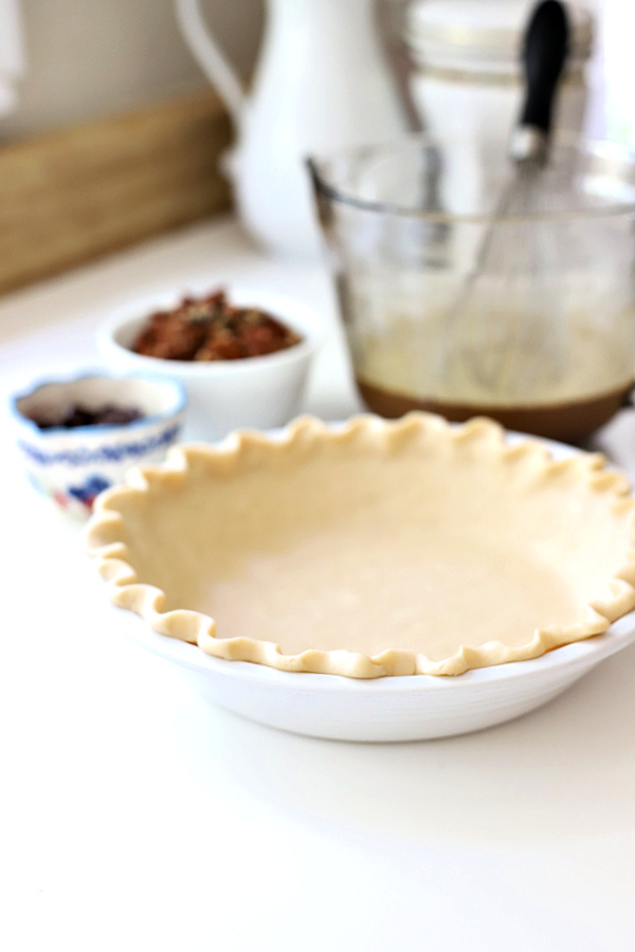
For this image, determine the depth of the small blue and white bowl at pixel (95, 443). No need to be exact. roughly 772 mm
Could you estimate how far the spot at (334, 407) is from the camera? No need to be exact. roughly 938 mm
Which of these two is further from the camera: the spot at (401, 341), the spot at (492, 99)? the spot at (492, 99)
At what distance from the camera does the spot at (31, 519) appear? No need to be exact. roughly 822 mm
Please determine how far apart the spot at (401, 341) and the small blue and white bowl at pixel (95, 443) are. No need to be exact. roughly 185 mm
